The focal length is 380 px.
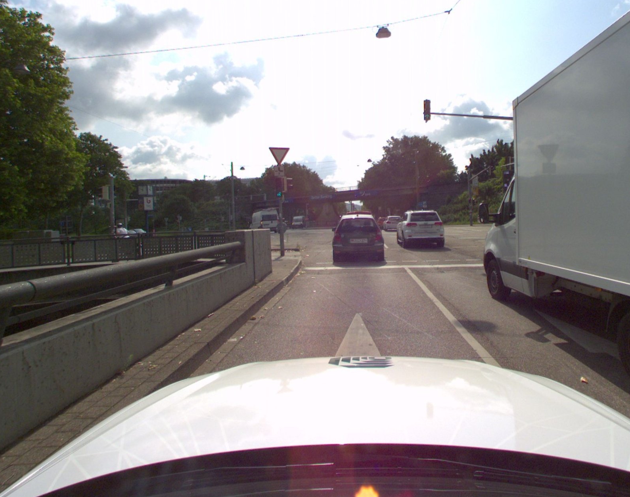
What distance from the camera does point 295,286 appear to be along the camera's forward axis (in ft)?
27.0

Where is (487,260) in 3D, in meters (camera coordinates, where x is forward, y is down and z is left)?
(6.95, 0.22, -3.27)

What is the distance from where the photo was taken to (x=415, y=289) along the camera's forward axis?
7.50m

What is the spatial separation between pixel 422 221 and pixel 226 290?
503 inches

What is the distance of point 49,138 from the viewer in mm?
25519

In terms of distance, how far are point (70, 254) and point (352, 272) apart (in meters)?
8.41

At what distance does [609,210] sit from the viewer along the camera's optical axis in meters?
3.08

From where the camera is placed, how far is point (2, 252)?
11.3 meters

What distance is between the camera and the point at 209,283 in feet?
19.1

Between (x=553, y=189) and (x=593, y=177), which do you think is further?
(x=553, y=189)

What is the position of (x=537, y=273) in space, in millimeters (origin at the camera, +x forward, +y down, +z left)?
(5769, 389, -3521)

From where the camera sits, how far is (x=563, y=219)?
3.84m

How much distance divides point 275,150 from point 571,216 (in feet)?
45.9

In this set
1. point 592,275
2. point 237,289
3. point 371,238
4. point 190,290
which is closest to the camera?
point 592,275

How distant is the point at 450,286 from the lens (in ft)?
25.3

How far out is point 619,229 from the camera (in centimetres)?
299

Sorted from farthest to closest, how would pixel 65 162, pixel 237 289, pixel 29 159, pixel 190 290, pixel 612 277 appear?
pixel 65 162
pixel 29 159
pixel 237 289
pixel 190 290
pixel 612 277

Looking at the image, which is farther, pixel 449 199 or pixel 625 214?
pixel 449 199

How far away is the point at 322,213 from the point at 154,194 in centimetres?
4180

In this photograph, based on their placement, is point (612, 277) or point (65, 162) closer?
point (612, 277)

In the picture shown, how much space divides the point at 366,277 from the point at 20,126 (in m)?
24.2

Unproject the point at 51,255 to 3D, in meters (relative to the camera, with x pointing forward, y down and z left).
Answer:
(12.01, 0.14, 7.45)

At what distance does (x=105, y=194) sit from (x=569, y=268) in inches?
2444
